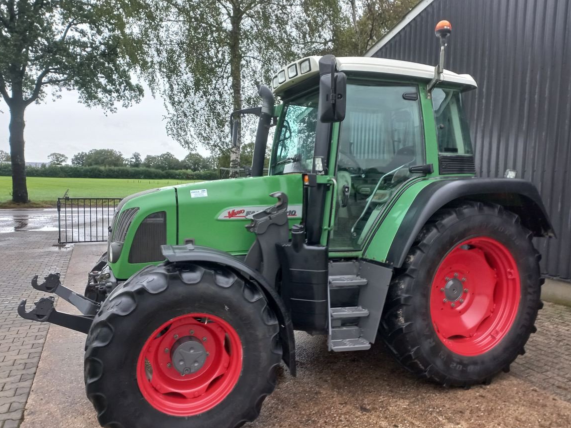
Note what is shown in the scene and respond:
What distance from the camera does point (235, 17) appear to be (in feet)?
46.9

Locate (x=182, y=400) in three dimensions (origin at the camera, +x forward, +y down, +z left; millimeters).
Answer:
(2737, 1118, 616)

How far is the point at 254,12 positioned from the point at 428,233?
43.6 feet

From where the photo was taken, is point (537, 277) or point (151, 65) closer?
point (537, 277)

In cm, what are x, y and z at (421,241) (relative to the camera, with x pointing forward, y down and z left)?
(318, 19, -96)

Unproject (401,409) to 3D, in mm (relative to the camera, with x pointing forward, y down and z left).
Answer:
(3098, 1345, -797)

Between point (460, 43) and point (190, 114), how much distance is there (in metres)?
10.0

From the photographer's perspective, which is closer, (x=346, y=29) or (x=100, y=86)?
(x=346, y=29)

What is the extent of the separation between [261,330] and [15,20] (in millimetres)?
22356

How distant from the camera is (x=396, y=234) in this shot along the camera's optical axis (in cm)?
314

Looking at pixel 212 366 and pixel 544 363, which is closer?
pixel 212 366

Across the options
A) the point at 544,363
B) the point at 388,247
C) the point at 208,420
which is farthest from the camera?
the point at 544,363

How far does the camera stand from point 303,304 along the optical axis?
3.09 m

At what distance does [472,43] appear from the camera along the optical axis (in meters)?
6.92

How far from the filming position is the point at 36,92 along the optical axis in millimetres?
21115

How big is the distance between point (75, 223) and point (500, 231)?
50.9 ft

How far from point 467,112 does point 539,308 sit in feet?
14.2

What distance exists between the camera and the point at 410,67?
11.4 feet

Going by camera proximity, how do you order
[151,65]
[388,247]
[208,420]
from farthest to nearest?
[151,65] > [388,247] > [208,420]

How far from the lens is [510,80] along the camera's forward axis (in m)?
6.37

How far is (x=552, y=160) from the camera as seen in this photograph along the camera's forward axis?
5.85 m

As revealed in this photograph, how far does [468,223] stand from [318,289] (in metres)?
1.21

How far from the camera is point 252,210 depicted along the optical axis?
323 centimetres
